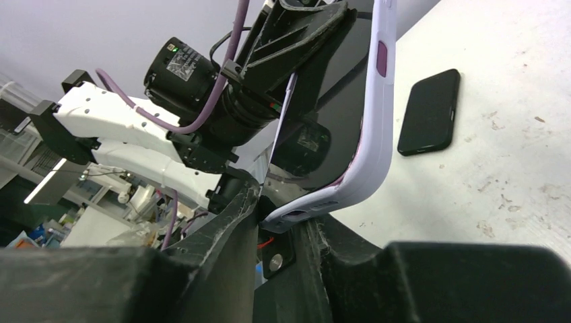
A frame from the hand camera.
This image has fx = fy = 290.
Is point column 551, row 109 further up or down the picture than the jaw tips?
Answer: In the picture, point column 551, row 109 appears further up.
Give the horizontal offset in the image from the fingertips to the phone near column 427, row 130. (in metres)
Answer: Roughly 0.208 m to the right for the phone near column 427, row 130.
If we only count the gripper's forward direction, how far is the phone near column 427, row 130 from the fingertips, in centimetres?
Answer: Around 21.6 cm to go.
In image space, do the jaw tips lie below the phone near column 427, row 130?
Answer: Yes.
